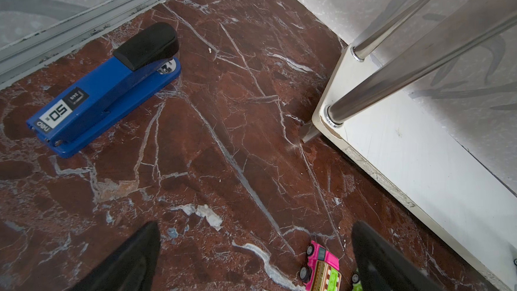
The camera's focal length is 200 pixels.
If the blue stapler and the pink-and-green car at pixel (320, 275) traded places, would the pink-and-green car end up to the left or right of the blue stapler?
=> left
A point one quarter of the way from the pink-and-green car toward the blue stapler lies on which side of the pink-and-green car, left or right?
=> left
